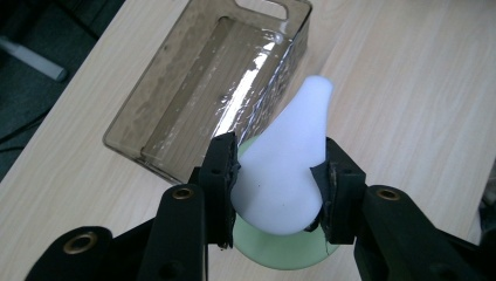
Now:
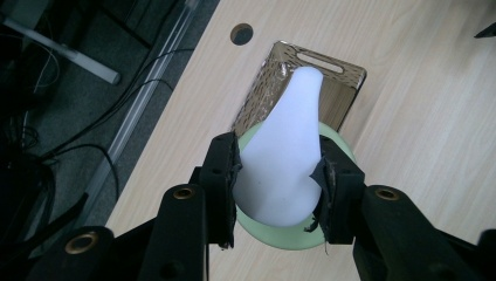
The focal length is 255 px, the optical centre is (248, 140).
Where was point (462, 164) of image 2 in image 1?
[428, 126]
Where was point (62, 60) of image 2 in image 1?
[2, 54]
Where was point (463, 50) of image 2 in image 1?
[421, 3]
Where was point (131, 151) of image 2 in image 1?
hidden
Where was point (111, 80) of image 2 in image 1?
[55, 76]
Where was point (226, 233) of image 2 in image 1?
on the gripper
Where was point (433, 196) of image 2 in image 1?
[396, 165]
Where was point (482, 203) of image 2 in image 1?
[453, 172]
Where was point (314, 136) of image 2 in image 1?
moved
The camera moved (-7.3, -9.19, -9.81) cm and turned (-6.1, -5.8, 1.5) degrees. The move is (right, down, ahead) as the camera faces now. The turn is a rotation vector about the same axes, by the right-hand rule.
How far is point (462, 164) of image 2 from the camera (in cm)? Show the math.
Same point in image 1: (428, 126)
Lens distortion: small
With the camera's turn undone = (428, 126) rotated by (6.1, 5.8, -1.5) degrees = (472, 91)
Disparity in y = 91 - 164 = -73 px
Pixels from centre = 91 - 140 = -49 px
Depth = (focal length * move down - pixels from centre * move ahead) / disparity = (255 * (-9.19) - (-49) * (-9.81)) / (-73) = (-2343.45 - 480.69) / (-73) = -2824.14 / (-73) = 38.7 cm
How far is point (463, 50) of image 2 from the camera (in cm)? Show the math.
Same point in image 1: (421, 3)
Lens distortion: small
With the camera's turn undone = (421, 3) rotated by (6.1, 5.8, -1.5) degrees = (472, -54)
Disparity in y = -54 - 50 = -104 px
Pixels from centre = -54 - 140 = -194 px
Depth = (focal length * move down - pixels from centre * move ahead) / disparity = (255 * (-9.19) - (-194) * (-9.81)) / (-104) = (-2343.45 - 1903.14) / (-104) = -4246.59 / (-104) = 40.8 cm
